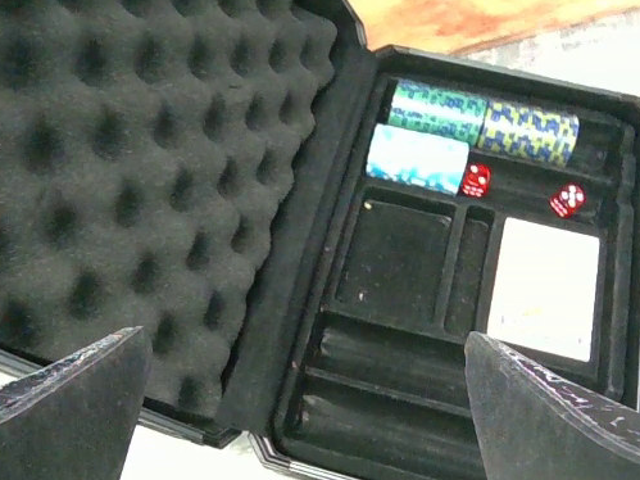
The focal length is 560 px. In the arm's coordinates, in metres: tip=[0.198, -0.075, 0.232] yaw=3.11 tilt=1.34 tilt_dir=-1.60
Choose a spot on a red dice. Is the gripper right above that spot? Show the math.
Red dice: at (568, 198)
Spot straight below the gripper: (308, 452)
Gap right in the picture ≈ 0.182 m
Gap up in the picture ≈ 0.180 m
Picture right, in the arm's axes = (cos(yaw), sin(yaw)) = (cos(3.11), sin(3.11)) = (-1.000, 0.032)
Picture up, in the arm's axes = (-sin(yaw), cos(yaw)) = (-0.032, -1.000)
Move = gap right × picture right + gap up × picture up = 0.182 × (-1.000, 0.032) + 0.180 × (-0.032, -1.000) = (-0.188, -0.174) m
Goal = tip + move = (0.198, -0.075) + (-0.188, -0.174) = (0.010, -0.249) m
Length of the move = √((-0.188)² + (-0.174)²) = 0.256 m
Lined up (within 0.02 m)? 0.256 ≥ 0.02, so no
